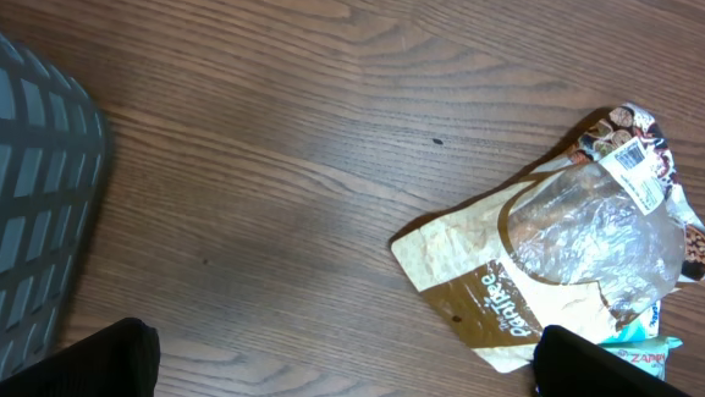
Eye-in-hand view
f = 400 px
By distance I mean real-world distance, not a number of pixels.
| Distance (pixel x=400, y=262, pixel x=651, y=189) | 19.1 cm |
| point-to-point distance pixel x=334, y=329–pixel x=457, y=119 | 19.8 cm |
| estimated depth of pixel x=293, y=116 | 30.6 cm |
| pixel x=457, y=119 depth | 32.3 cm |
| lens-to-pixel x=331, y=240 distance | 31.7 cm |
